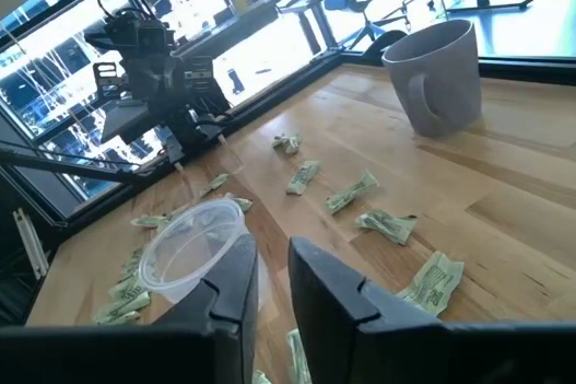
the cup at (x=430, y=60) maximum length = 11.9 centimetres.
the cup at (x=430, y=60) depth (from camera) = 33.7 centimetres.
